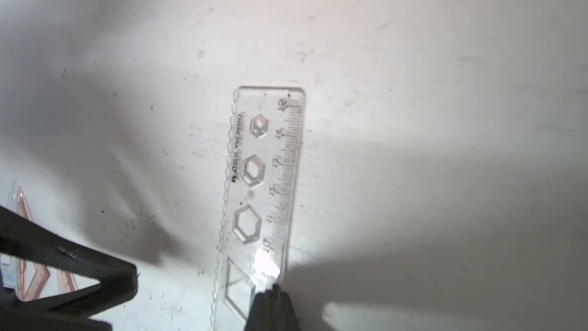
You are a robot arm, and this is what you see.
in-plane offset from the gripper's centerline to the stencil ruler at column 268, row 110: 0 inches left; 2 inches up.
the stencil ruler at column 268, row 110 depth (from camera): 4 inches.
